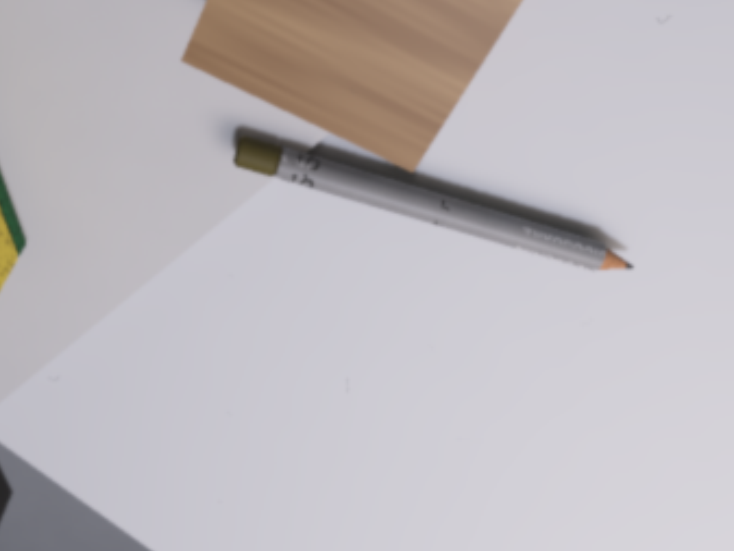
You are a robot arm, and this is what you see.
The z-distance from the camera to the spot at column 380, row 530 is 34.4 centimetres.
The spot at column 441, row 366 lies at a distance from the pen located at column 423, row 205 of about 6.7 centimetres.
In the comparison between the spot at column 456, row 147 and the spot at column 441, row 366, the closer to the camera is the spot at column 456, row 147.
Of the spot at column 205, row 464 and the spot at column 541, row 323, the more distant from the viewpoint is the spot at column 205, row 464.
